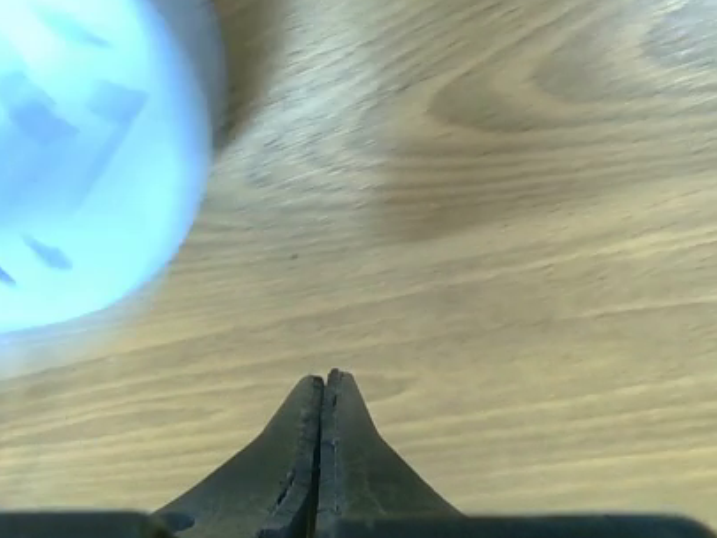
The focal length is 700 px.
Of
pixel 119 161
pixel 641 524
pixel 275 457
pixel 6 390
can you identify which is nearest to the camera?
pixel 641 524

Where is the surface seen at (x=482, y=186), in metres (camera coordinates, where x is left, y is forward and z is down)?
(-0.027, 0.156, -0.018)

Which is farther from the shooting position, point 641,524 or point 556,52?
point 556,52

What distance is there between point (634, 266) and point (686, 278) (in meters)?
0.012

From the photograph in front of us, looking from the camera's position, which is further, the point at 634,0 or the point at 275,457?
the point at 634,0

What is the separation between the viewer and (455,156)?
15.2 cm

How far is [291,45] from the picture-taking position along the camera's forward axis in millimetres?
142

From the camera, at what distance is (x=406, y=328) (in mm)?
187

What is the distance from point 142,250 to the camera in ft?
0.455

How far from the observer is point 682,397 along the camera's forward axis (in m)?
0.186

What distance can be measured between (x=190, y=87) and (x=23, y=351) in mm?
141

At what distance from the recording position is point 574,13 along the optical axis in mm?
129

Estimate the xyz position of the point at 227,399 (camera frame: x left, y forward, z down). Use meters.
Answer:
(0.042, 0.220, 0.041)

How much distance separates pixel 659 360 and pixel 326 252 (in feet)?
0.294

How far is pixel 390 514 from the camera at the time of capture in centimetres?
7.6

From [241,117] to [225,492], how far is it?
0.094m

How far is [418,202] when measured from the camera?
6.34 inches

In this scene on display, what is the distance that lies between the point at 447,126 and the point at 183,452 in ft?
0.515

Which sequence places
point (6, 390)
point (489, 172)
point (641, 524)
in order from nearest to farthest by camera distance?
point (641, 524)
point (489, 172)
point (6, 390)

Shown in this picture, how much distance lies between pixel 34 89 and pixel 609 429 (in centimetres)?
16.8

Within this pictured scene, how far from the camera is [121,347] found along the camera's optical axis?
0.213m

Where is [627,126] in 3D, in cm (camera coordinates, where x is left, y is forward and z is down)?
(-5.4, 14.1, -2.8)

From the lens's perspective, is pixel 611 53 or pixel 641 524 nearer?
pixel 641 524
